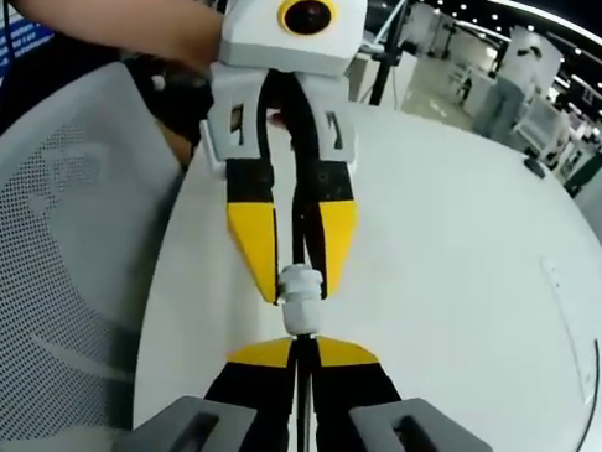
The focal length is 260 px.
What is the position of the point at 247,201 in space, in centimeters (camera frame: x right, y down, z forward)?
(-2.4, -1.1, 11.6)

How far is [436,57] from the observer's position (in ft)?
12.639

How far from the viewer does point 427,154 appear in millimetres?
467

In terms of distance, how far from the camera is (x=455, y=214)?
35.2 centimetres

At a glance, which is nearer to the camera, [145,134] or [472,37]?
[145,134]

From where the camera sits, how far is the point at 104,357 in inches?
6.13

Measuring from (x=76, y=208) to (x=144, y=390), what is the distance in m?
0.167

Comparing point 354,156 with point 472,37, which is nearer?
point 354,156

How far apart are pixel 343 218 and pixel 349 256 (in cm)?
14.9

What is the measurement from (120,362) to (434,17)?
19.102 feet

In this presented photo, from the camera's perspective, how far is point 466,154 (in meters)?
0.518

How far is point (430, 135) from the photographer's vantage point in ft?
1.758

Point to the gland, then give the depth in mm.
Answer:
[300,287], 114 mm

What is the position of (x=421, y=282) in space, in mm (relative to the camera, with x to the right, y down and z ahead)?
(132, 64, 262)

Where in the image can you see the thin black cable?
[302,395]

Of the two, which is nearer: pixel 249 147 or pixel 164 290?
pixel 249 147

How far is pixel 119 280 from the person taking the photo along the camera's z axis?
20.5cm

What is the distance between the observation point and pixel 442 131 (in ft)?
1.887

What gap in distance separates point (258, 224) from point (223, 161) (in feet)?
0.115
